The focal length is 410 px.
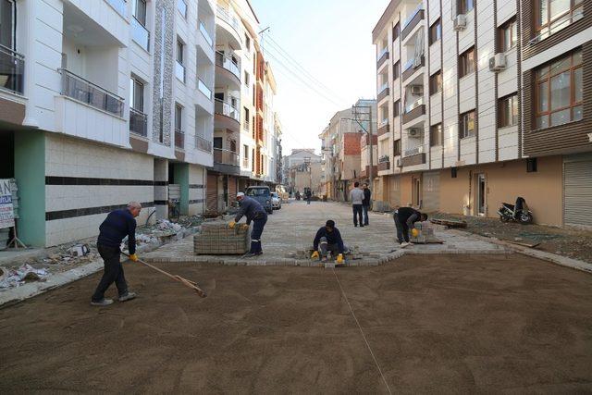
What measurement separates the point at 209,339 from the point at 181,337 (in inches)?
13.0

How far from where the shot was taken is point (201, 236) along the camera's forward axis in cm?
952

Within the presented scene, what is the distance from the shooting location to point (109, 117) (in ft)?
37.9

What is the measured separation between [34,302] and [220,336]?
321 cm

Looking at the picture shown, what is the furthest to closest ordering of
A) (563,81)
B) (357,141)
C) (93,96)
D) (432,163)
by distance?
(357,141) > (432,163) > (563,81) > (93,96)

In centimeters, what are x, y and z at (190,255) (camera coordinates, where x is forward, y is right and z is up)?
(948, -246, -136)

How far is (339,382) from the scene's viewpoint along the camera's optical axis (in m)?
3.40

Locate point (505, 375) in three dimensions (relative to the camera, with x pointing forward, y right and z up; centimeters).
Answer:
(350, 180, -153)

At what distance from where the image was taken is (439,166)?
2391cm

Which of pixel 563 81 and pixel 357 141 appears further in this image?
pixel 357 141

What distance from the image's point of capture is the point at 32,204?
9117 millimetres

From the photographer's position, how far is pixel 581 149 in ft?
42.3

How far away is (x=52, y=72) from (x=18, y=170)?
2334mm

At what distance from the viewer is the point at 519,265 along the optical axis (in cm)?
859

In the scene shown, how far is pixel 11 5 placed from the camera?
8.38 metres

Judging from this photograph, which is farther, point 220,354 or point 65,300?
point 65,300

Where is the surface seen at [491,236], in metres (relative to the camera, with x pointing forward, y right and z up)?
(13.34, 6.41, -1.27)

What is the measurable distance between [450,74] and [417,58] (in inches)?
191

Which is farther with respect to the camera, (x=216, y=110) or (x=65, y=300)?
(x=216, y=110)

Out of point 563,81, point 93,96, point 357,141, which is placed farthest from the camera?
point 357,141

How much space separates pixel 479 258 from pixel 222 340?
23.4 ft

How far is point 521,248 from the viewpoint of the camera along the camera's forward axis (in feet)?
35.3

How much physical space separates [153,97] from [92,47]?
3194 mm
